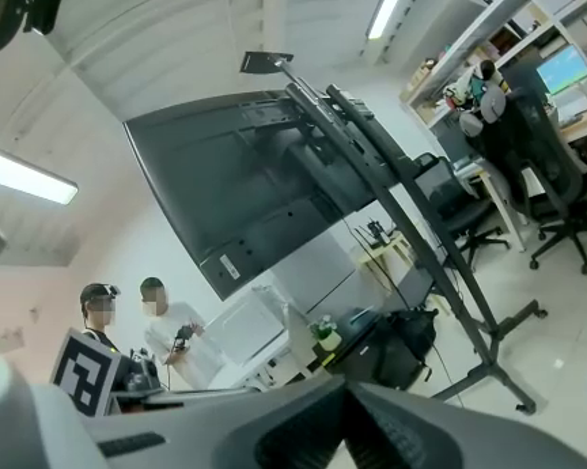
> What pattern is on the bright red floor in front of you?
The floor is white, not red
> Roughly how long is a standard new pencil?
About 19 centimetres
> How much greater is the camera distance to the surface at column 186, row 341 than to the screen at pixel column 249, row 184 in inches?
roughly 25 inches
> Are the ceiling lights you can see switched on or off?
switched on
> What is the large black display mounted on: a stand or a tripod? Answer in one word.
Stand
